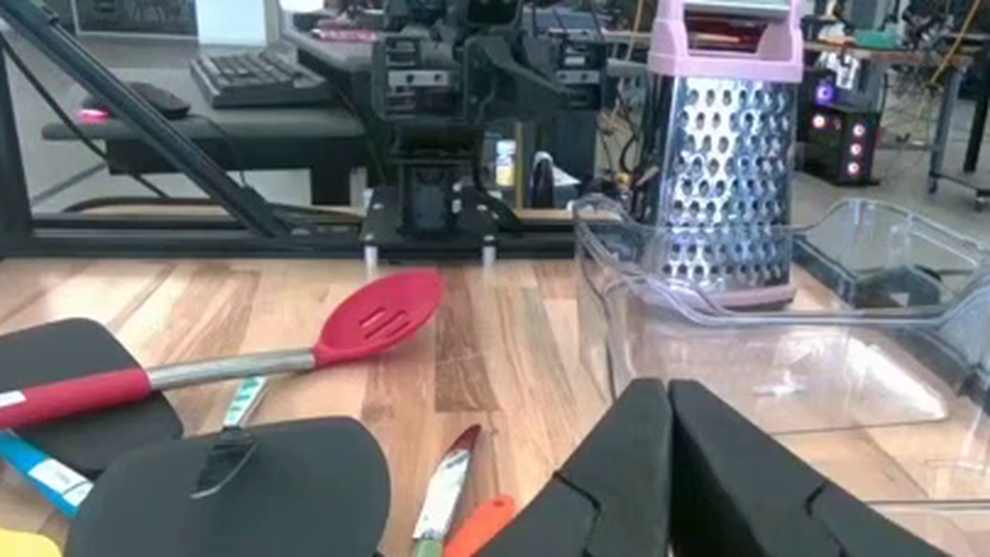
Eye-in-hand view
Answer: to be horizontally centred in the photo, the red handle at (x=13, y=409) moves right.
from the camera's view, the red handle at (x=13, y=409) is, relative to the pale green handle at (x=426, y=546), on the left.
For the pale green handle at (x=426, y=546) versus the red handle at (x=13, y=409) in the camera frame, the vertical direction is down.
